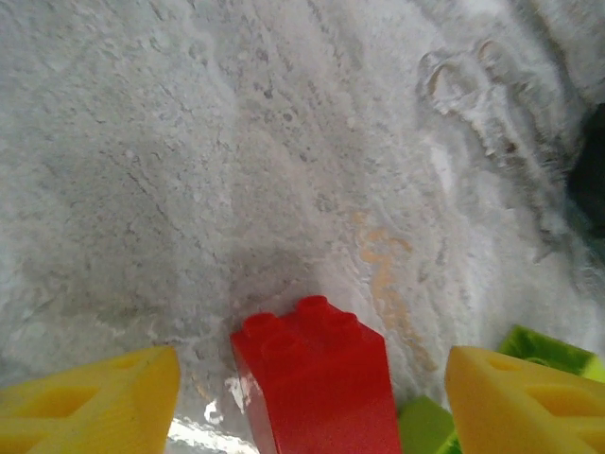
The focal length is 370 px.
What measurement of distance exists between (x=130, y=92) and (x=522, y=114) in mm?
141

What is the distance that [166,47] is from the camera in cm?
9.1

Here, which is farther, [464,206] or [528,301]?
[528,301]

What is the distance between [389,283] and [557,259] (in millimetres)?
93

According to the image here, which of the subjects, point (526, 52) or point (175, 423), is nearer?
point (175, 423)

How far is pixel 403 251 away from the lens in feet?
0.421

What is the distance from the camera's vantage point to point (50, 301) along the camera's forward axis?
0.087m

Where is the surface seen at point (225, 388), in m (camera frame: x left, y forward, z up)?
(0.024, 0.107, -0.046)

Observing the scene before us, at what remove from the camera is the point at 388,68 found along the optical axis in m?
0.118

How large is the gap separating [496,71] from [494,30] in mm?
14

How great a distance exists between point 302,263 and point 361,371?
37 millimetres

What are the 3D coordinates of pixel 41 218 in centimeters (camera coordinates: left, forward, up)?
(6.1, 8.4, 0.2)

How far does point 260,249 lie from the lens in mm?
107

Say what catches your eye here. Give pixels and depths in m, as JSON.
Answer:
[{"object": "red brick", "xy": [317, 377], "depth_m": 0.083}]

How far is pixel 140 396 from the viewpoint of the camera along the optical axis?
2.92 inches

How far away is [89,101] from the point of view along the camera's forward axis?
86 mm

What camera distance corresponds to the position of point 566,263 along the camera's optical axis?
0.553 feet
